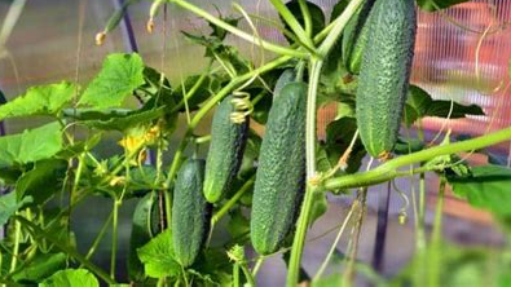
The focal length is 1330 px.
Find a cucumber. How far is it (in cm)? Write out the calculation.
Pixel: (280, 171)
Endpoints: (267, 254), (294, 82)
Size in pixels = sqrt((294 - 267)^2 + (254 - 82)^2) = 174 px
Real size ≈ 12.2 cm
Depth = focal length * real size / size in pixels = 1330 * 12.2 / 174 = 93.3 cm
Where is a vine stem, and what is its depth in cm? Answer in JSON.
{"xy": [422, 157], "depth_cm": 89.7}
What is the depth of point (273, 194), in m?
0.933
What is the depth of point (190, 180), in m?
1.050
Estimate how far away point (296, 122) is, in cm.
92.8
